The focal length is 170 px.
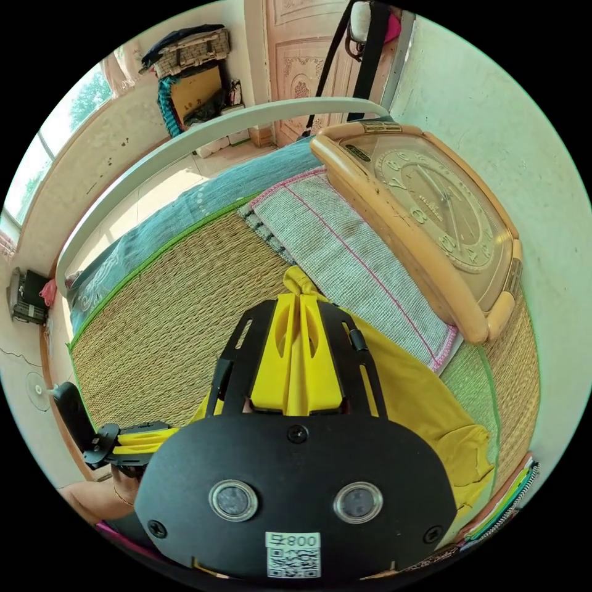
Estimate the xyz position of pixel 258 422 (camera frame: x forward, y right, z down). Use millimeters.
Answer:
(47, -13, 39)

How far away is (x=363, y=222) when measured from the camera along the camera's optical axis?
0.624ft

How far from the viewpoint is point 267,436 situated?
0.043 m

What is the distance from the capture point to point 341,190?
0.195m

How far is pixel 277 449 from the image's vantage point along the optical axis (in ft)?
0.131

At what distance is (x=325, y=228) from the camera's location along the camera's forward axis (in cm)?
18.1

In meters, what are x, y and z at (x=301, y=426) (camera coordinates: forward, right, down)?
(0.047, 0.001, 0.040)

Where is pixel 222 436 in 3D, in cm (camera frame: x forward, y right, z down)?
(4.1, -2.4, 4.3)

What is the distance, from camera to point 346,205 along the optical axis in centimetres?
19.6

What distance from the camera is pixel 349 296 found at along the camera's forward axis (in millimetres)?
167

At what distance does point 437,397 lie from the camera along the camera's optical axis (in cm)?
13.7

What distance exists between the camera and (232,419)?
0.047 m
